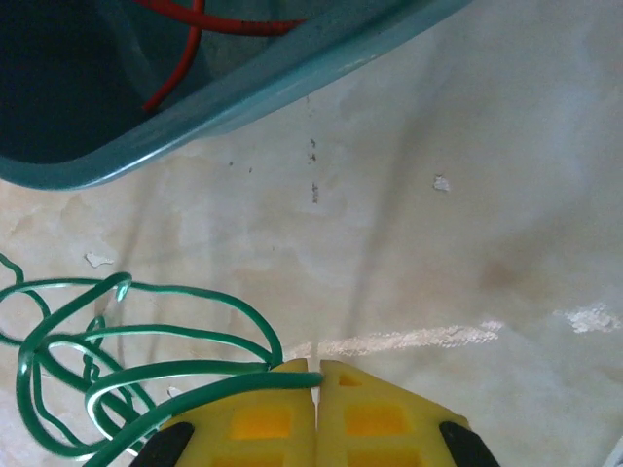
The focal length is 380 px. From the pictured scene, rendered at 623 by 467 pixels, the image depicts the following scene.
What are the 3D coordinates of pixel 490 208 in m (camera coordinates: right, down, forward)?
(0.052, -0.008, 0.111)

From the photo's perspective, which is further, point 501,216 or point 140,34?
point 140,34

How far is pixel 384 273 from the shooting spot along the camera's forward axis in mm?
128

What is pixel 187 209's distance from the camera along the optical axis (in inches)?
5.89

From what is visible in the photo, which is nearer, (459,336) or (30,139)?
(30,139)

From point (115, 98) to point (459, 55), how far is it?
10.8 centimetres

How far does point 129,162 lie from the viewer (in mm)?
70

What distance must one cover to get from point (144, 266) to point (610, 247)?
0.545 ft

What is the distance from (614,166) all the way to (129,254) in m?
0.174

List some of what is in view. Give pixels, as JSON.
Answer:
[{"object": "green cable", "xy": [146, 341]}]

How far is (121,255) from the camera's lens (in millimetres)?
169

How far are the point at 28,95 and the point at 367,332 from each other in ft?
0.408

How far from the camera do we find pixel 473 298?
12.0 cm

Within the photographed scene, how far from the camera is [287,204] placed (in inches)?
5.27

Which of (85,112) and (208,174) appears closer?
(85,112)

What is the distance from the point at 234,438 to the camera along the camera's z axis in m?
0.061

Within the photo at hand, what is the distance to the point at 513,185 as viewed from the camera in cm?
10.8

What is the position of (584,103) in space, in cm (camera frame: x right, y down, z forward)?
(7.0, -3.4, 9.7)
